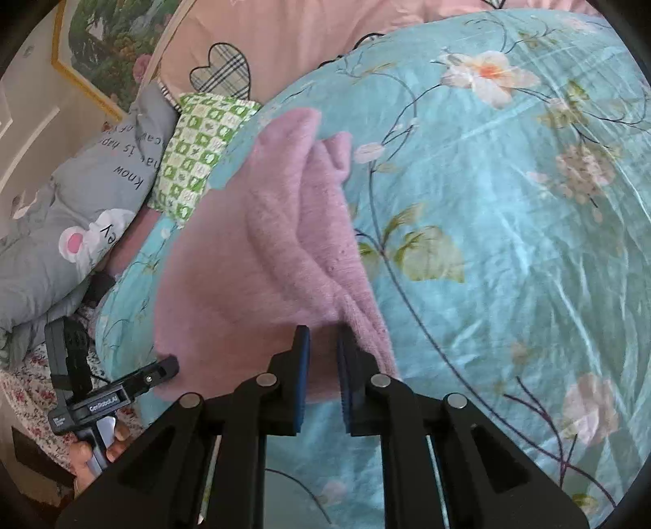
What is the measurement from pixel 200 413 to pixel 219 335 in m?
0.102

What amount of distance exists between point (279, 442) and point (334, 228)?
0.127 m

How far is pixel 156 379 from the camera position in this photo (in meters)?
0.154

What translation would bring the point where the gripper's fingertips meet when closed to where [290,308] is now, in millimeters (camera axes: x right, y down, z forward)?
(-19, -16, 2)

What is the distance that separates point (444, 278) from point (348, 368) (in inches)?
2.66

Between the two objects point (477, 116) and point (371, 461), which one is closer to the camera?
point (371, 461)

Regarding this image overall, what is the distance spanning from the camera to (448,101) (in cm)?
16.7

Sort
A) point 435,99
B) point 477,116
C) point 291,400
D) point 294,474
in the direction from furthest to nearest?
point 435,99
point 477,116
point 294,474
point 291,400

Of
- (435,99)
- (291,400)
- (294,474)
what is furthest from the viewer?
(435,99)

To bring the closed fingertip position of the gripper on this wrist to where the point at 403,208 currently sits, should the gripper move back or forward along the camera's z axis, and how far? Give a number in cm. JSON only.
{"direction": "forward", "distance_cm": 2.2}

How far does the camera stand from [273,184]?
0.157 meters

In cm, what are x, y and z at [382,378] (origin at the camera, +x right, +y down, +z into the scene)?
(2.0, 3.7, 7.8)

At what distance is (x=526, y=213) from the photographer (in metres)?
0.104

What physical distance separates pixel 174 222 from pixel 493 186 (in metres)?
0.645

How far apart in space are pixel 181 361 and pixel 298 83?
19.02 inches

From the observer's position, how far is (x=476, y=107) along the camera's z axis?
0.150 meters

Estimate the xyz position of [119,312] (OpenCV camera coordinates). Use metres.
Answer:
(-0.467, 0.096, 0.426)

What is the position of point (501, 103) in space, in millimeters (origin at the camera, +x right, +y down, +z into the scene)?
(152, -142, 137)

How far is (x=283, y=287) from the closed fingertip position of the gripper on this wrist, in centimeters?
3.6

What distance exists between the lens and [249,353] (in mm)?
143

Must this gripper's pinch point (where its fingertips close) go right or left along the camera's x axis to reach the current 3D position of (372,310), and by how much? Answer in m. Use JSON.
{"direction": "right", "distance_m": 0.022}

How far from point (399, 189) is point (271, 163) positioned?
9.6cm

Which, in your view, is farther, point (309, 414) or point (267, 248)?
point (267, 248)

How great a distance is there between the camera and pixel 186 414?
5.9 centimetres

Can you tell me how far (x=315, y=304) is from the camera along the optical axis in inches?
4.87

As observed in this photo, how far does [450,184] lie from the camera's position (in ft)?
0.455

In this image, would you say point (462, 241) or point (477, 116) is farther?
point (477, 116)
